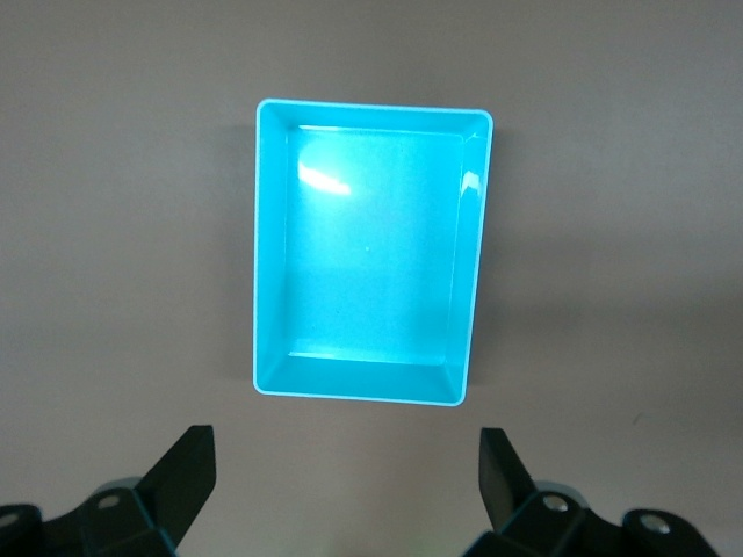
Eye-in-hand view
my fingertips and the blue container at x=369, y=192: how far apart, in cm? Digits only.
44.0
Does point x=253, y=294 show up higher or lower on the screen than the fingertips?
higher
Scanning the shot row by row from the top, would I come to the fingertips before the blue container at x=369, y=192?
no
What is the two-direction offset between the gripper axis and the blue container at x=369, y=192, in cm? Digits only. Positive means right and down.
(0.3, -14.1)
